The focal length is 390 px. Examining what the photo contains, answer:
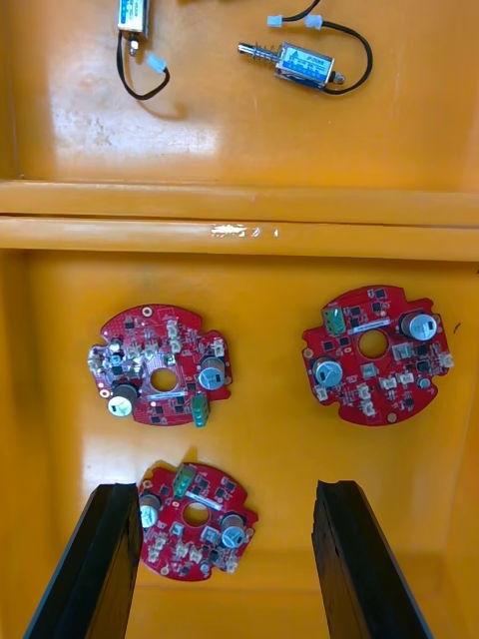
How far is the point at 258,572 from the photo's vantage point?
0.303m

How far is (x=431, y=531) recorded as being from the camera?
0.957 ft

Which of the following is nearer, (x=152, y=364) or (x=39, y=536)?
(x=152, y=364)

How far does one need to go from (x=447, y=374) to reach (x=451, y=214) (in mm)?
129

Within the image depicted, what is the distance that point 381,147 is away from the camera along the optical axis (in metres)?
0.232

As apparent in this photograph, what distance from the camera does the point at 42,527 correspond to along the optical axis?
0.935 feet

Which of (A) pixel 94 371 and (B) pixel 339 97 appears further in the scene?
(A) pixel 94 371

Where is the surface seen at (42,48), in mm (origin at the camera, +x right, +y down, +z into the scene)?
(-109, -152, 225)

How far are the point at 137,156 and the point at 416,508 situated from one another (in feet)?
1.028

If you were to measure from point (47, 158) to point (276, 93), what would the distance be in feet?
0.471

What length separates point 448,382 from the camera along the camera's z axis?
0.263 m

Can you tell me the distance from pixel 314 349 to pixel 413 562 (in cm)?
19.5

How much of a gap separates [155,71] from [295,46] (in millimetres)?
82

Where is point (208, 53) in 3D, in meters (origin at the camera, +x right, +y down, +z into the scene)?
(-0.013, -0.147, 0.223)

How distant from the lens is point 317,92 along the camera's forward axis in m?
0.226

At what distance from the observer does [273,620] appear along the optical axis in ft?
0.947

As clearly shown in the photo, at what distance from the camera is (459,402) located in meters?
0.267

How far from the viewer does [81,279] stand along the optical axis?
254 mm

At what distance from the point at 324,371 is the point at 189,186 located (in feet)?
0.440

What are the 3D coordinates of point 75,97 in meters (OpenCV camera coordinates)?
(-0.092, -0.126, 0.230)

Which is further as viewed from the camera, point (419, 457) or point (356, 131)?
point (419, 457)
